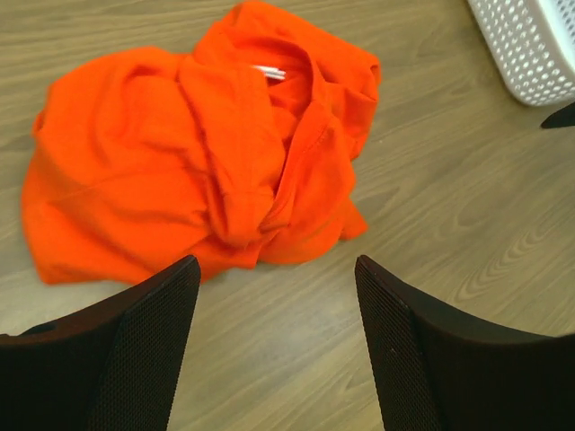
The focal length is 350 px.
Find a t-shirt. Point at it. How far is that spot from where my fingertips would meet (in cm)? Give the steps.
Where the fingertips would meet: pixel (276, 259), depth ≈ 14.9 cm
T-shirt: pixel (197, 153), depth ≈ 22.8 cm
Forward = object depth - fingertip depth = 22.8 - 14.9 = 7.9 cm
Right of the fingertips ≈ -5.5 cm
Down from the fingertips ≈ -6.0 cm
Total distance = sqrt(forward^2 + right^2 + down^2) = sqrt(7.9^2 + (-5.5)^2 + (-6.0)^2) = 11.3 cm
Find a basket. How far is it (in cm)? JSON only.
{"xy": [531, 46], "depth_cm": 42.0}
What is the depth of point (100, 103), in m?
0.217
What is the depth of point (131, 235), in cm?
22.3
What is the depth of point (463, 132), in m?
0.435
